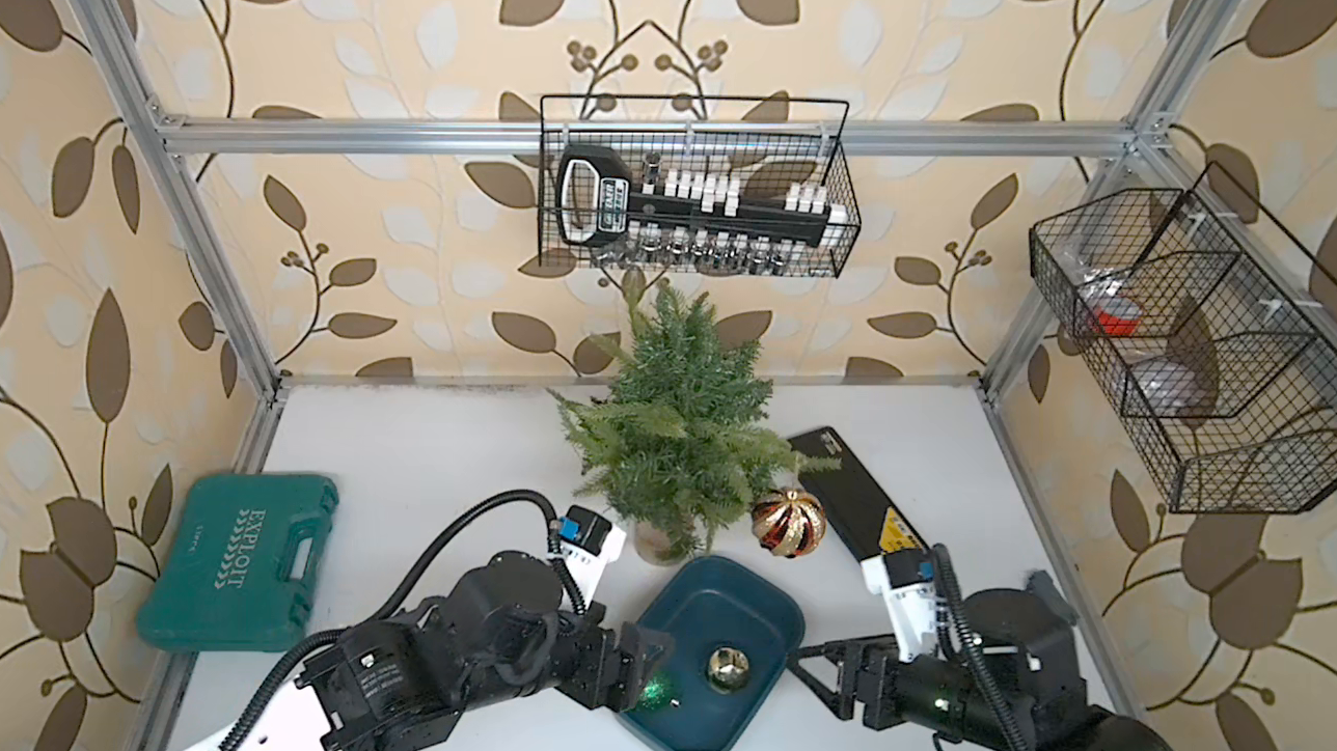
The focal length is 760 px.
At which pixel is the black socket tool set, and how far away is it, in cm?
(606, 198), 85.9 cm
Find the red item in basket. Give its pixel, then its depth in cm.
(1108, 325), 83.3 cm
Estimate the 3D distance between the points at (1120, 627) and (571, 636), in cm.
84.1
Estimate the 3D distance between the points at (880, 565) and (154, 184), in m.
0.970
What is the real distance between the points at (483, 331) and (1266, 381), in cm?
94.6
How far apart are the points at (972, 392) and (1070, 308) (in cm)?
43.7
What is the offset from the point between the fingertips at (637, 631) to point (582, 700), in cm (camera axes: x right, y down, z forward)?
-4.9, 3.3, -9.1
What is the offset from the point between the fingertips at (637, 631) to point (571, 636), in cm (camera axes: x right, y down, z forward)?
-5.7, -2.2, -11.4
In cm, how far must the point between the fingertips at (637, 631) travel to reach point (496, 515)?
16.4
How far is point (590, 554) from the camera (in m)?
0.594
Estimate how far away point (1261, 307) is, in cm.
73.9
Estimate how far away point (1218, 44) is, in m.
0.837
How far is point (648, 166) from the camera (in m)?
0.821
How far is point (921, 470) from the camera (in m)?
1.114
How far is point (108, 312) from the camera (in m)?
0.879
